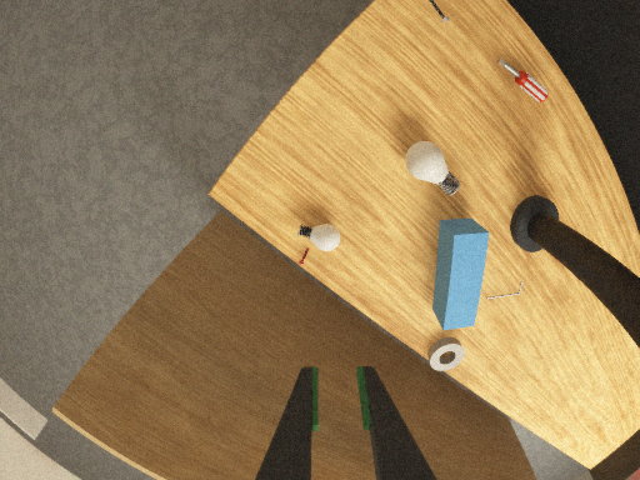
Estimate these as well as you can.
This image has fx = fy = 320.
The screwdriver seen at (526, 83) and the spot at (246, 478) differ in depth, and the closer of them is the screwdriver seen at (526, 83).
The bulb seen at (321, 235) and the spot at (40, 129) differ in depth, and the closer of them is the bulb seen at (321, 235).
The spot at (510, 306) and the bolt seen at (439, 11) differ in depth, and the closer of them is the bolt seen at (439, 11).
